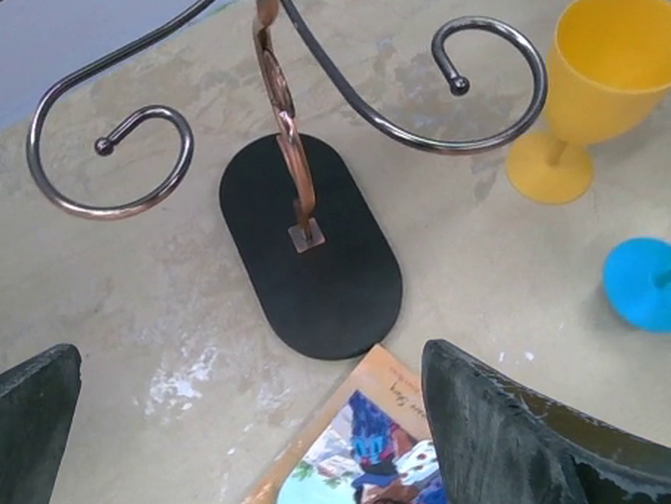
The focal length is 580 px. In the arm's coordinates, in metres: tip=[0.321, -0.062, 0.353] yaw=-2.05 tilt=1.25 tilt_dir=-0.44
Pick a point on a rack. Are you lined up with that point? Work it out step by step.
Rack: at (330, 285)
Going straight down, the gripper lands at: (323, 460)
Error right in the image ≈ 0.011 m
Error up in the image ≈ 0.137 m
Image right, in the arm's axes = (cos(yaw), sin(yaw)) = (cos(-2.05), sin(-2.05)) = (-0.461, -0.887)
Image up, in the arm's axes = (-sin(yaw), cos(yaw)) = (0.887, -0.461)
Move = error right · image right + error up · image up = 0.011 · (-0.461, -0.887) + 0.137 · (0.887, -0.461) = (0.116, -0.073) m
Goal = tip + move = (0.321, -0.062) + (0.116, -0.073) = (0.437, -0.135) m
Distance to move = √(0.116² + (-0.073)²) = 0.137 m
Lined up (within 0.02 m)? 0.137 ≥ 0.02, so no
